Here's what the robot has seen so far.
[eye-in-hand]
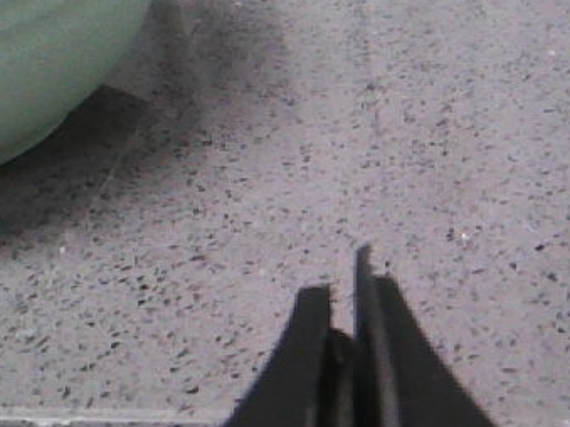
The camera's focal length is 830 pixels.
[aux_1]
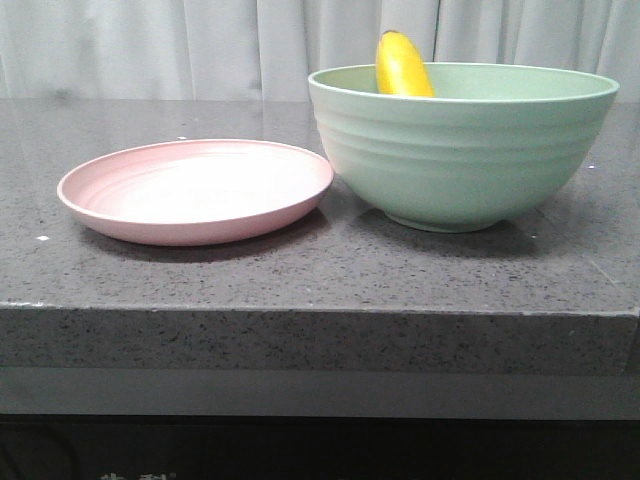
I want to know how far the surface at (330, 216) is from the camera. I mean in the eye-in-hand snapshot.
240 mm.
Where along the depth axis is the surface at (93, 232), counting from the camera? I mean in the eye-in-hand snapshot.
252 mm.
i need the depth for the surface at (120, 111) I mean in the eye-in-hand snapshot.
309 mm.
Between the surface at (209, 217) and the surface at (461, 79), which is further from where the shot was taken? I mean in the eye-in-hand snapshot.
The surface at (461, 79).
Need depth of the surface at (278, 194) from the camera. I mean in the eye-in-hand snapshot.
252 mm.
